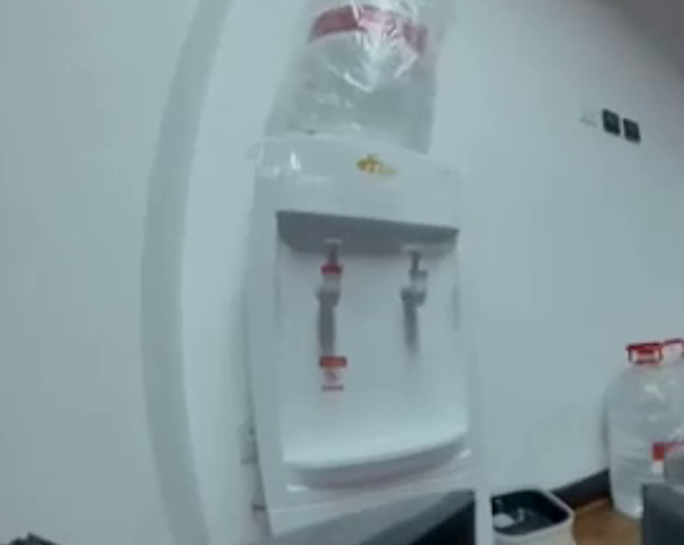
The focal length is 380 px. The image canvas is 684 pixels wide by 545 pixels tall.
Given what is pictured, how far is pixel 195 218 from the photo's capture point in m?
0.867

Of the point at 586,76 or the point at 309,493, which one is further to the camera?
the point at 586,76

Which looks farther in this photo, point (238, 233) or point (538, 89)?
point (538, 89)

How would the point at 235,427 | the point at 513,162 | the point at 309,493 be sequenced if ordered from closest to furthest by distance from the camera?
the point at 309,493
the point at 235,427
the point at 513,162

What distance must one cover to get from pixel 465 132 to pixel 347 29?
1.731ft

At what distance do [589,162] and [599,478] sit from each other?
3.385 feet

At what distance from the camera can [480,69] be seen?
3.381 ft

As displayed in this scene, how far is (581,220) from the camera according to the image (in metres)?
0.996

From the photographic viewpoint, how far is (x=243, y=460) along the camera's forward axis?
802mm

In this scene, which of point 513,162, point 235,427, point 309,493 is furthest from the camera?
point 513,162

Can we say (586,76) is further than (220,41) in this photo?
Yes

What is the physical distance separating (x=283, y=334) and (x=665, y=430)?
0.928 meters

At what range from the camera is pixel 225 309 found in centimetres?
85.0

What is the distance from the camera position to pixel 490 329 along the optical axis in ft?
2.967

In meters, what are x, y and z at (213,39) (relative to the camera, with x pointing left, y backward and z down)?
(0.328, -0.872, -0.515)

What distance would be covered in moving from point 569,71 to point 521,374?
106.1 centimetres

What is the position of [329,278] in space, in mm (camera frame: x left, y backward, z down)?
(15, -458, 7)

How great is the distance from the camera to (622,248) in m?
1.001

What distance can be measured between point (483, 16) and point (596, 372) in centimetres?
120.4

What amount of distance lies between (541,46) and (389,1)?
0.832 m

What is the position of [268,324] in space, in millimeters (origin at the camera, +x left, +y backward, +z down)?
(83, -459, 57)

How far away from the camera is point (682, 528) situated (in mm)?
56

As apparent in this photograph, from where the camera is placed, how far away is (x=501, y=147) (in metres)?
0.999
